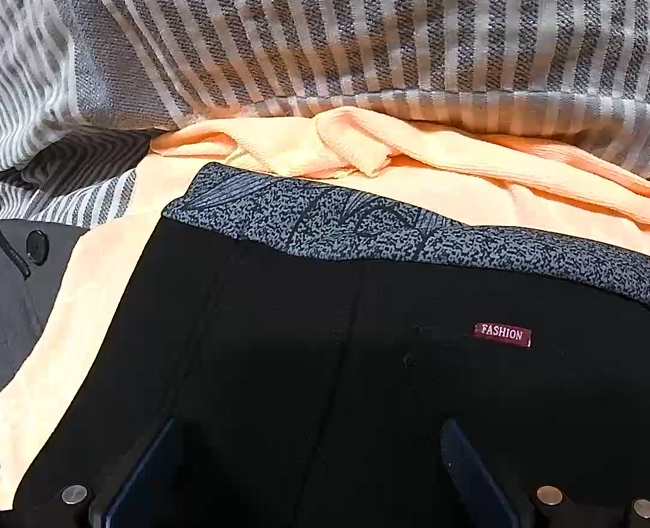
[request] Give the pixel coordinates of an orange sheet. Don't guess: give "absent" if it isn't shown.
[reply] (69, 329)
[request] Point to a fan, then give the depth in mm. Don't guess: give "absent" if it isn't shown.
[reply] absent
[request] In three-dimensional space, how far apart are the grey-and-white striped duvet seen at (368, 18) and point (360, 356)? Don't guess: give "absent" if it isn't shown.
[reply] 139 mm or so.
